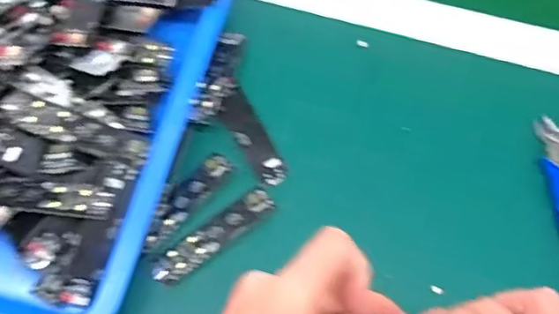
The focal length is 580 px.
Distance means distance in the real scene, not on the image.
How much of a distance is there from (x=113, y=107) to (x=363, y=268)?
8.63 inches

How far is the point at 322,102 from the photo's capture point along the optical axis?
0.449 metres

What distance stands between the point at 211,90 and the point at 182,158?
56 mm

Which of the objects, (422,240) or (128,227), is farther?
(422,240)

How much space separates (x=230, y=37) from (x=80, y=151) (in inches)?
5.84

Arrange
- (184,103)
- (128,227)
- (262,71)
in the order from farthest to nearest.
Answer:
1. (262,71)
2. (184,103)
3. (128,227)

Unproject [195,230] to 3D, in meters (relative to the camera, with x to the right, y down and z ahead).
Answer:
(-0.057, 0.050, 0.395)

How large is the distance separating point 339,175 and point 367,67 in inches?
3.62

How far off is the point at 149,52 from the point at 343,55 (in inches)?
5.95

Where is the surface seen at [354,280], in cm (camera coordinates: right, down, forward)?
(3.7, 6.1, 28.6)

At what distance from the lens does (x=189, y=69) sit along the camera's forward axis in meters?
0.420

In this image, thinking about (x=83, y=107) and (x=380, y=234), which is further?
(x=380, y=234)

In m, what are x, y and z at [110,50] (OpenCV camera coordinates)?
(-0.121, -0.076, 0.416)

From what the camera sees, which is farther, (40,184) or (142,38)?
(142,38)

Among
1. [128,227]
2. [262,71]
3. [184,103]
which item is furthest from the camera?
[262,71]

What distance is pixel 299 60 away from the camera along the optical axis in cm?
45.8

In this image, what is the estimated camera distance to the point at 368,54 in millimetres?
466

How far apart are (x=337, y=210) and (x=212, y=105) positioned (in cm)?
12.1

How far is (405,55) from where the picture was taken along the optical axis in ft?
1.526

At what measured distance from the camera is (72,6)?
43.6 cm

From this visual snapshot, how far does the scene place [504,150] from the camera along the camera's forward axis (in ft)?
1.411

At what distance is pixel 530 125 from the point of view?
43.3 centimetres

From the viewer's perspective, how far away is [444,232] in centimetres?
43.2
